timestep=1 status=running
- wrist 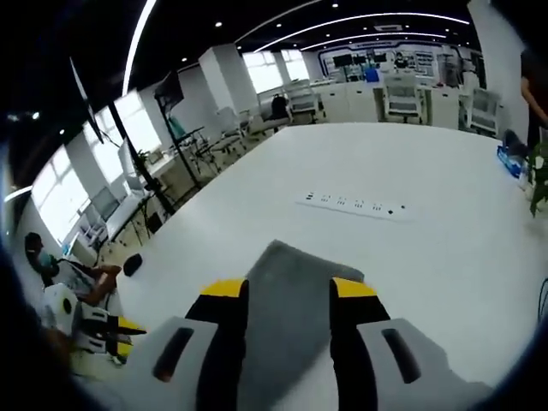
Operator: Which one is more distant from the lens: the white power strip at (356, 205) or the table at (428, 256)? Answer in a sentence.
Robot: Comparing the table at (428, 256) and the white power strip at (356, 205), the more distant object is the white power strip.
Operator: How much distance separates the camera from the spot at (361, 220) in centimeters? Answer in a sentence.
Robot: The range from the camera to the spot at (361, 220) is 34.6 cm.
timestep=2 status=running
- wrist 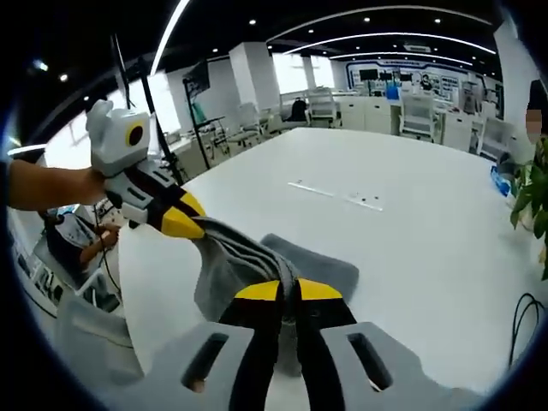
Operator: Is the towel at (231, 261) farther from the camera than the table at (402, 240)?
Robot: no
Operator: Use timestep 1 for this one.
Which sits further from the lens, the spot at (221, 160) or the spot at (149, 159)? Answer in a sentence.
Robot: Depth comparison of the spot at (149, 159) and the spot at (221, 160): the farther is the spot at (221, 160).
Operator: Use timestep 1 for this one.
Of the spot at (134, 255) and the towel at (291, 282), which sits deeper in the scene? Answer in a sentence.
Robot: Comparing the spot at (134, 255) with the towel at (291, 282), the object at greater depth is the spot at (134, 255).
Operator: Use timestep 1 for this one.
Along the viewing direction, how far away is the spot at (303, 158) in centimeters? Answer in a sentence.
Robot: The photo places the spot at (303, 158) at a depth of 64.9 cm.
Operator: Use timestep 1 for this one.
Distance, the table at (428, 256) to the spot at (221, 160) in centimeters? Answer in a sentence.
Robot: The vector from the table at (428, 256) to the spot at (221, 160) has a length of 383.7 cm.
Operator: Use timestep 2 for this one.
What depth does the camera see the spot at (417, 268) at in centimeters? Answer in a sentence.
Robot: Looking through the camera, the spot at (417, 268) is about 22.7 cm away.
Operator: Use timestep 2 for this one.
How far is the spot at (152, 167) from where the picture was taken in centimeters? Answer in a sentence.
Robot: The spot at (152, 167) lies at roughly 20.9 cm from the camera.
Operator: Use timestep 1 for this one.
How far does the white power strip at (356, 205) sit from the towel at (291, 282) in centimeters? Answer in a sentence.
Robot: The distance of the towel at (291, 282) from the white power strip at (356, 205) is about 22.0 cm.
